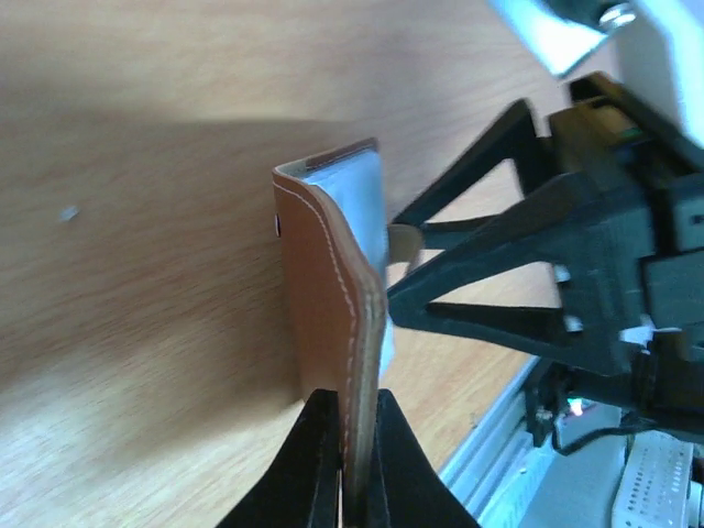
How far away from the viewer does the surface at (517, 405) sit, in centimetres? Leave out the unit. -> 35.3
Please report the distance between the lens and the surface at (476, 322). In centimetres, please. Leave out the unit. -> 14.8
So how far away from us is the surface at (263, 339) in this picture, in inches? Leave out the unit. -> 6.4
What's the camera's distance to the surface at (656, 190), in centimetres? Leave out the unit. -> 10.4
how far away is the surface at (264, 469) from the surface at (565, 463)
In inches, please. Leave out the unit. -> 17.4
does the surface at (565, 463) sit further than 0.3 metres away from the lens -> Yep
